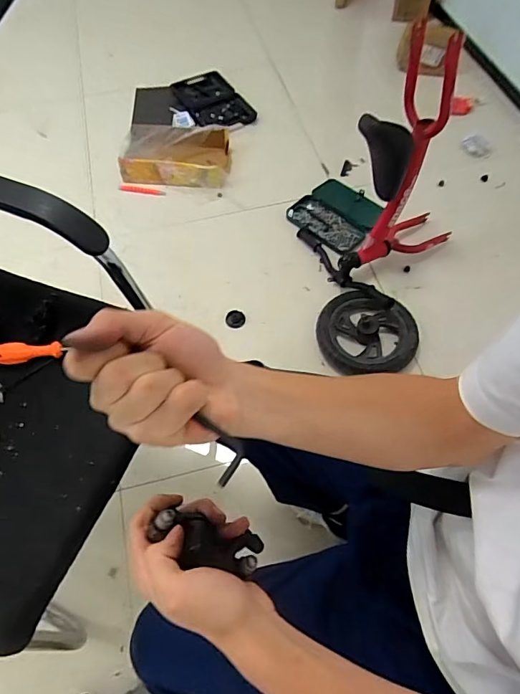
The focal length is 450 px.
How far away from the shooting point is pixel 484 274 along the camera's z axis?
126.5 centimetres

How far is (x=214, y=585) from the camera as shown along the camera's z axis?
0.295m

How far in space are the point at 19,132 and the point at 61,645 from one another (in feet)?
5.371

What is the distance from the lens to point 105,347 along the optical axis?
257 millimetres

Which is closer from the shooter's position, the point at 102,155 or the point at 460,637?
the point at 460,637

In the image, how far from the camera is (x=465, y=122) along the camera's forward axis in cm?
158.9

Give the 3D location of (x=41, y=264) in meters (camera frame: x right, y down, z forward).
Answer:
(-0.705, -0.264, 1.447)

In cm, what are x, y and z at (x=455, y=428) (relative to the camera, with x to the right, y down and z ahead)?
(16.1, 6.7, 37.0)

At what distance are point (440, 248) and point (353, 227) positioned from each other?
0.263 m

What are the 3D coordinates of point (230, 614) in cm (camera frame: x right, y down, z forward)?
(-1.9, 17.3, 29.1)

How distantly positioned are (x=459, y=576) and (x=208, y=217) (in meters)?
1.260

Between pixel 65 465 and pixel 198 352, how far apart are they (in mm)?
431

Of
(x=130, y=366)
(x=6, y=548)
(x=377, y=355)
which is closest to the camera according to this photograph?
(x=130, y=366)

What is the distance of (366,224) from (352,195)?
13.6 centimetres

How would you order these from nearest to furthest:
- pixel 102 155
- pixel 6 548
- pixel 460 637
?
1. pixel 460 637
2. pixel 6 548
3. pixel 102 155

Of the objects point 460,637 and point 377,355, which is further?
point 377,355

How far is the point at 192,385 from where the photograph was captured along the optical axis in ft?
0.884

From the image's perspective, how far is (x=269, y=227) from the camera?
143.1cm

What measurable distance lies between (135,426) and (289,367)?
97.0 centimetres

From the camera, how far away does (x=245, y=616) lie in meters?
0.293

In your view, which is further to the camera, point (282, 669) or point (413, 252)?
point (413, 252)

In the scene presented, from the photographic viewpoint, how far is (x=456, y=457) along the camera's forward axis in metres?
0.391

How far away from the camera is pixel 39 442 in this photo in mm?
642
